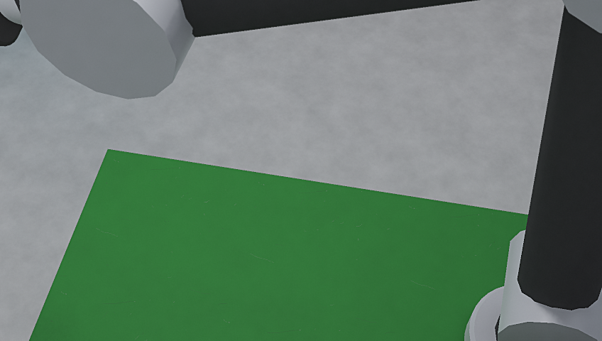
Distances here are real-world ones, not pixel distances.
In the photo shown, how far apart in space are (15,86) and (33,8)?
158.8 cm

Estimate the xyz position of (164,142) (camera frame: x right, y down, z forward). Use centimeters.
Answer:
(-32.1, -6.6, 178.8)

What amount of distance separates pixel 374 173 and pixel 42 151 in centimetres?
76.9

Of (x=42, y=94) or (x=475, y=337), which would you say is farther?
(x=42, y=94)

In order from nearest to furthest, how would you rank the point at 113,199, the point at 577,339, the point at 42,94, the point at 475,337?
the point at 577,339
the point at 475,337
the point at 113,199
the point at 42,94

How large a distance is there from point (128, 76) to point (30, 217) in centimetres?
133.8

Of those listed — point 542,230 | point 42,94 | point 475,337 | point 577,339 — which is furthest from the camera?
point 42,94

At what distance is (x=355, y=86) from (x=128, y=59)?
4.965ft

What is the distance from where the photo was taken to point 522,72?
1940mm

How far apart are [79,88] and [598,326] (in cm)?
151.7

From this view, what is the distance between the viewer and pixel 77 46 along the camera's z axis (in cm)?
41.7

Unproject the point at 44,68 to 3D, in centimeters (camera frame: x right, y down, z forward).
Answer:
(-64.7, -25.7, 191.8)

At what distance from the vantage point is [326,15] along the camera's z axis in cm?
40.4

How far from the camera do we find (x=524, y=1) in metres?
2.096

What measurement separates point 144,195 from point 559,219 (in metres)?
0.500

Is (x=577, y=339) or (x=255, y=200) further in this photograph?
(x=255, y=200)

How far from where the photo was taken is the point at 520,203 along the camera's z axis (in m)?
1.706

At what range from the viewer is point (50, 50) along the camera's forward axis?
0.426m

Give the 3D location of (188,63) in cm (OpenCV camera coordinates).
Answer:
(-28.6, -27.2, 193.7)

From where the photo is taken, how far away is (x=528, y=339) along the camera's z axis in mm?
656

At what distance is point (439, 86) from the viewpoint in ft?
6.258

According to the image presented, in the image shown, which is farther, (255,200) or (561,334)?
(255,200)

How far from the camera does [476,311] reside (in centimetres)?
76.6
